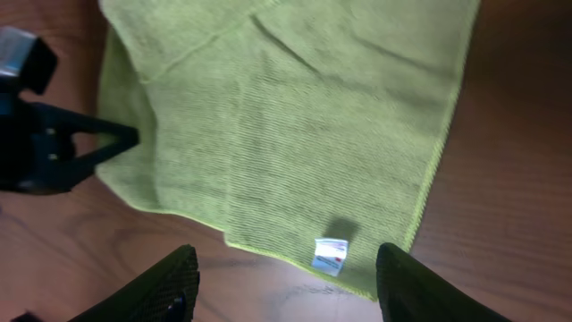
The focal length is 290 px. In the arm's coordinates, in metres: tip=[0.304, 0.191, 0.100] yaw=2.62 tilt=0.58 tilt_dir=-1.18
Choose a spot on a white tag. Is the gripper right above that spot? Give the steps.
White tag: at (331, 253)
Where the gripper would land: (361, 199)
Offset right in the picture ≈ -0.020 m
Offset up in the picture ≈ -0.041 m
Picture right, in the arm's axes = (cos(yaw), sin(yaw)) = (cos(2.62), sin(2.62)) = (-0.867, 0.498)
Picture up, in the arm's axes = (-sin(yaw), cos(yaw)) = (-0.498, -0.867)
Move = offset right × picture right + offset up × picture up = -0.020 × (-0.867, 0.498) + (-0.041) × (-0.498, -0.867) = (0.038, 0.026) m
Goal = tip + move = (0.304, 0.191) + (0.038, 0.026) = (0.342, 0.217) m
Length of the move = √(0.038² + 0.026²) = 0.046 m
Lined up (within 0.02 m)? 0.046 ≥ 0.02, so no
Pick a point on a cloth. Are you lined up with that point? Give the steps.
Cloth: at (284, 97)
Where the gripper would land: (361, 199)
Offset right in the picture ≈ -0.058 m
Offset up in the picture ≈ 0.071 m
Picture right, in the arm's axes = (cos(yaw), sin(yaw)) = (cos(2.62), sin(2.62)) = (-0.867, 0.498)
Picture up, in the arm's axes = (-sin(yaw), cos(yaw)) = (-0.498, -0.867)
Move = offset right × picture right + offset up × picture up = -0.058 × (-0.867, 0.498) + 0.071 × (-0.498, -0.867) = (0.015, -0.090) m
Goal = tip + move = (0.304, 0.191) + (0.015, -0.090) = (0.319, 0.101) m
Length of the move = √(0.015² + (-0.090)²) = 0.091 m
Lined up (within 0.02 m)? 0.091 ≥ 0.02, so no
